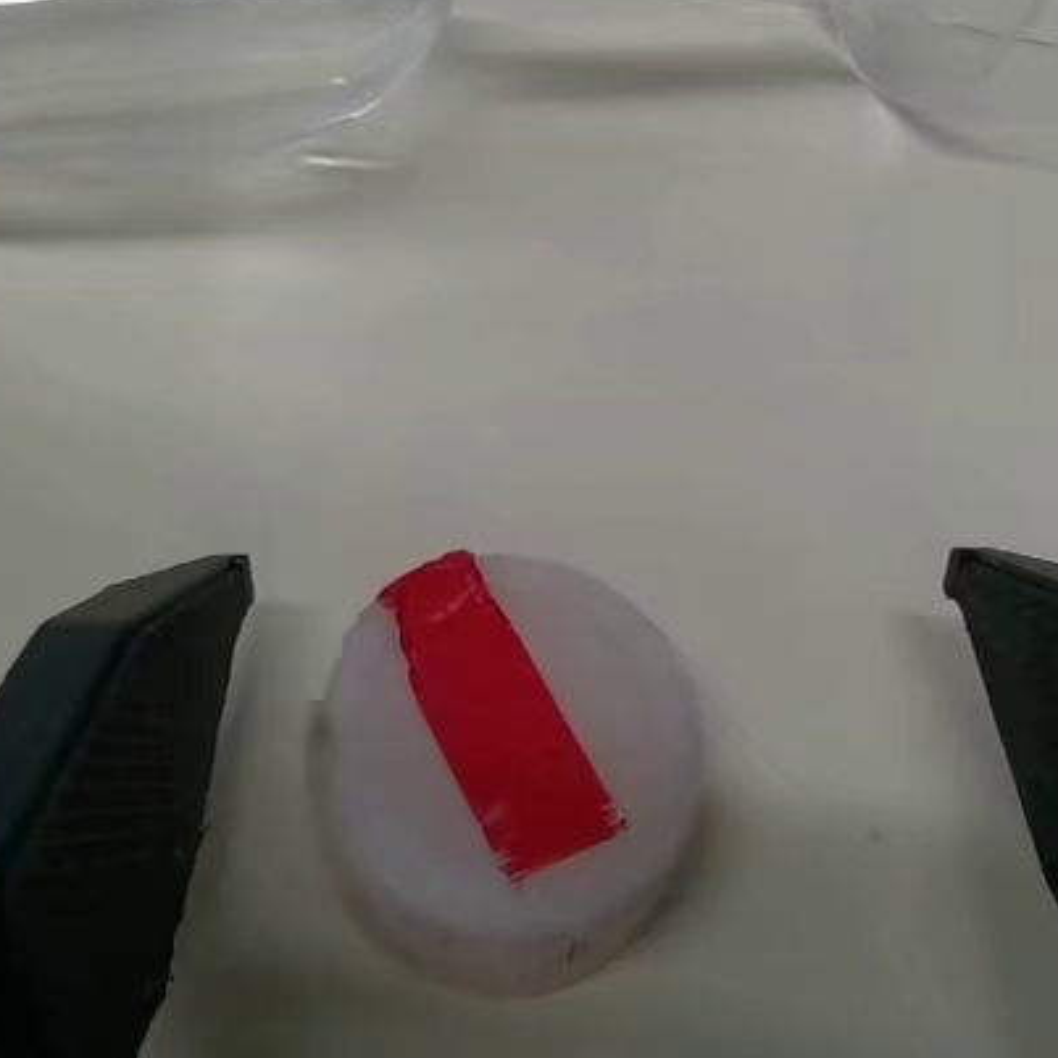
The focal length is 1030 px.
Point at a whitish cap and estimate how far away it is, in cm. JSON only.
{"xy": [511, 767], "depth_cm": 8.5}
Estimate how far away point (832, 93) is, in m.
0.184
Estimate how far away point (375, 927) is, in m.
0.088
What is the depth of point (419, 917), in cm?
8.2
